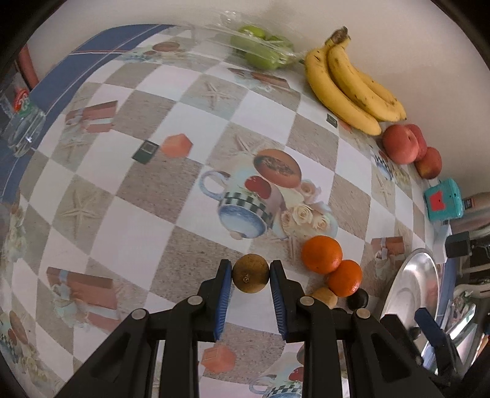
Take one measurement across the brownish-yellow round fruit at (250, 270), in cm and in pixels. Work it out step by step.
Physical size ≈ 2.6 cm
Edges: (250, 253), (250, 293)
Size in the image = 293 - 253 = 40 px
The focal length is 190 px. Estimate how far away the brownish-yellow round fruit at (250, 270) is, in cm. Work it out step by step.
Distance from the camera = focal length × physical size / size in the image = 190 × 2.6 / 40 = 12.3 cm
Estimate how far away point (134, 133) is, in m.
0.154
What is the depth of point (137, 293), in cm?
12.6
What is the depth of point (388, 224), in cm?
21.1
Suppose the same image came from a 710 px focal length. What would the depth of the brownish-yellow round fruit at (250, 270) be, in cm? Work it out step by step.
Distance from the camera = focal length × physical size / size in the image = 710 × 2.6 / 40 = 46.1 cm
